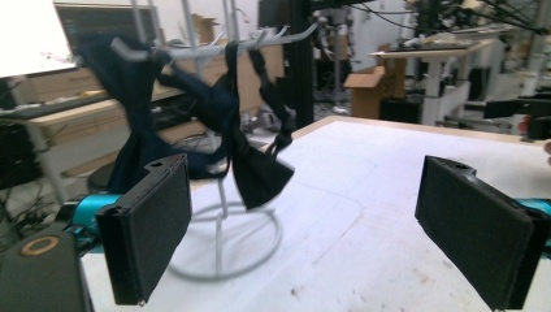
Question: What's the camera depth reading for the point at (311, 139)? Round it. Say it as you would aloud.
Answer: sixty-one centimetres

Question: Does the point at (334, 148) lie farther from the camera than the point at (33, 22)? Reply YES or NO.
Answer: NO

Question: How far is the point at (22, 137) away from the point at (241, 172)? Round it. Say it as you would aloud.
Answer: two hundred sixty-one centimetres

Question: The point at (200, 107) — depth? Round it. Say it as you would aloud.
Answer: nineteen centimetres

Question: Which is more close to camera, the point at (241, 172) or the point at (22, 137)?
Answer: the point at (241, 172)

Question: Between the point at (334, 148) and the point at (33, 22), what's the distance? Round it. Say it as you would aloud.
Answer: one hundred fifty-four centimetres

